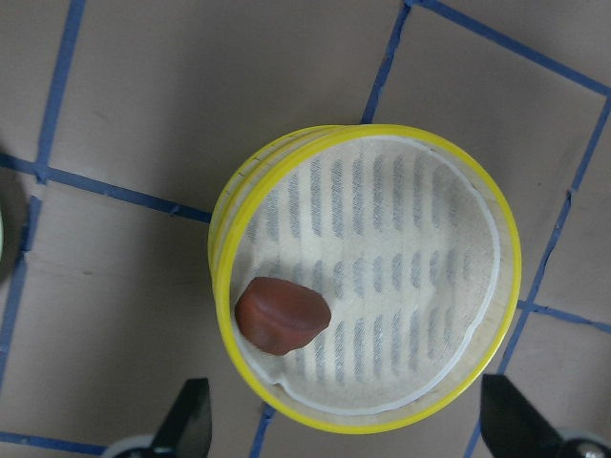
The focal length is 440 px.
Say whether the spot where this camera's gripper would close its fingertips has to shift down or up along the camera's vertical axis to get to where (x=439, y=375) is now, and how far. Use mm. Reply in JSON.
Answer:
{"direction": "down", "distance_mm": 57}

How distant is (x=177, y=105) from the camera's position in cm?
36.4

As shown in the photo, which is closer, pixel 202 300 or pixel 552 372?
pixel 202 300

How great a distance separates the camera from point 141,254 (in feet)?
1.255

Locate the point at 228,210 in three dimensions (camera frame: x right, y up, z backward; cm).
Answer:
(-5.7, 1.5, -31.6)

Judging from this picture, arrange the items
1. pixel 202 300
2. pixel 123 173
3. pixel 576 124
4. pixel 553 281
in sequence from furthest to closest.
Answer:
pixel 553 281 → pixel 576 124 → pixel 202 300 → pixel 123 173

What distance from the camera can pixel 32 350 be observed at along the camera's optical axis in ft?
1.244

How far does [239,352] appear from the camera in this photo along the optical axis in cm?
29.3

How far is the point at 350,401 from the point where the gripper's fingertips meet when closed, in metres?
0.203

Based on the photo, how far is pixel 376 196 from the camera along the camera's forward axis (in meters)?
0.339

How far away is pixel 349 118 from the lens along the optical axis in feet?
1.307

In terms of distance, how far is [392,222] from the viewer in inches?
13.60

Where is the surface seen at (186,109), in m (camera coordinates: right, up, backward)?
(-0.100, 0.101, -0.366)

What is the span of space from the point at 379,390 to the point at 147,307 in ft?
0.695

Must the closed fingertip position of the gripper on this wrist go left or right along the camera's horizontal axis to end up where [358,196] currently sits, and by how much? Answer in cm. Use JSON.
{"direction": "right", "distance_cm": 2.6}

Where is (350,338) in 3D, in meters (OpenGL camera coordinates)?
(0.035, -0.087, -0.358)

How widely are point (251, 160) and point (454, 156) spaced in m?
0.164

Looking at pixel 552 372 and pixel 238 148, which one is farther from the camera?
pixel 552 372

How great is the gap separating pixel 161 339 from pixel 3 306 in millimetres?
130

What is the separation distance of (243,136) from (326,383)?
215mm

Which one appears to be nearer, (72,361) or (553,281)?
(72,361)

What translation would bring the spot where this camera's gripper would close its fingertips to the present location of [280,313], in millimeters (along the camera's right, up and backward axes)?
(-31, 1, -139)

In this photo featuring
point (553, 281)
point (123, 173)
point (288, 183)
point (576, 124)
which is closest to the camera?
point (288, 183)

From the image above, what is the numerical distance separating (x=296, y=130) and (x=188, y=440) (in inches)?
12.10

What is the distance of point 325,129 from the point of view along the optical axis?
1.167ft

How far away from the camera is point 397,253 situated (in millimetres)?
351

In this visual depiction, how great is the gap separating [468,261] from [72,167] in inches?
12.82
